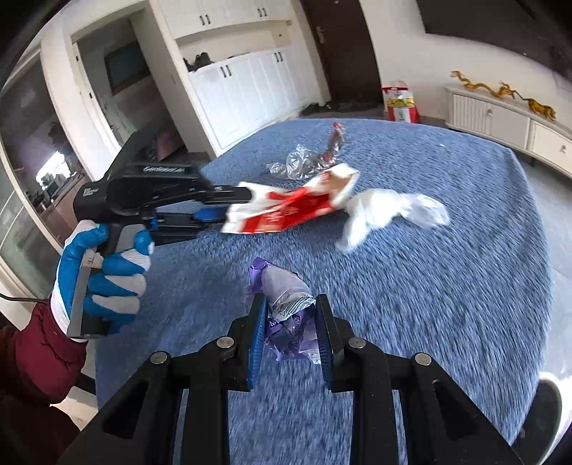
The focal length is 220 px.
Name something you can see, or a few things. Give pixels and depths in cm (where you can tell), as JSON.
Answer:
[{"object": "low white cabinet", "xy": [501, 121]}, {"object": "paper wrapper", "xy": [286, 212], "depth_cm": 22.0}, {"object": "white plastic scrap", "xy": [386, 210], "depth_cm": 16.6}, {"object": "shoe", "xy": [547, 404]}]

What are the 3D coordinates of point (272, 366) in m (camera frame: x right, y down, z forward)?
(-0.012, 0.081, 0.130)

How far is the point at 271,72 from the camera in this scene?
1.87 m

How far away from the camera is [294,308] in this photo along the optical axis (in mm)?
109

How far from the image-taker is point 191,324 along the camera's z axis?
0.17 m

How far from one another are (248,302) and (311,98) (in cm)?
292.0

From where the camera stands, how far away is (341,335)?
0.09m

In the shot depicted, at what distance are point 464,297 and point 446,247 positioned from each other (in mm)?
48

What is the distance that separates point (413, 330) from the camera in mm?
118

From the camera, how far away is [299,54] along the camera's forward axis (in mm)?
1908

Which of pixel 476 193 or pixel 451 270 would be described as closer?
pixel 451 270

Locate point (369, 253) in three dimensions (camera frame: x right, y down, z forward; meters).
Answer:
(0.064, 0.008, 0.171)

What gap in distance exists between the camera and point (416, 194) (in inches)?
6.63

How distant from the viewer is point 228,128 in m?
1.85

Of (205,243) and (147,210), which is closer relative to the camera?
(147,210)

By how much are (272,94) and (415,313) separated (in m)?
2.53

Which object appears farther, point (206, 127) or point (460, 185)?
point (206, 127)

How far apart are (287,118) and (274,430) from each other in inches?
104.62
